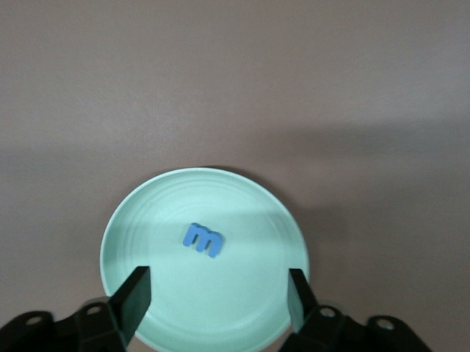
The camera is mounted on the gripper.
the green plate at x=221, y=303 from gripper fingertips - 15.3 cm
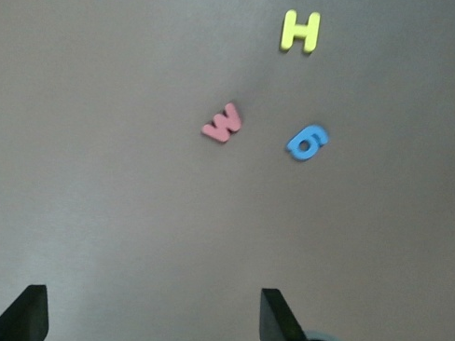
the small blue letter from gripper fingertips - 22.7 cm
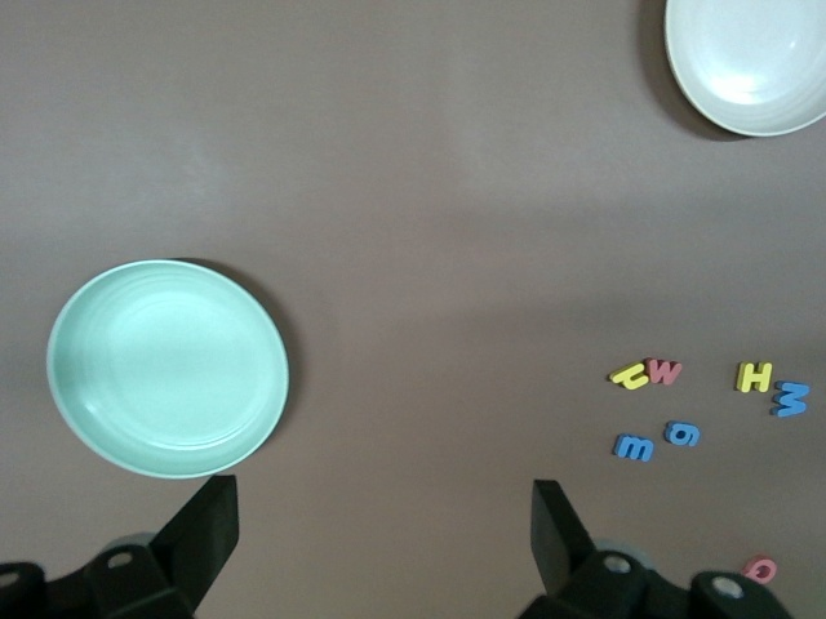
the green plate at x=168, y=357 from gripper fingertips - 35.6 cm
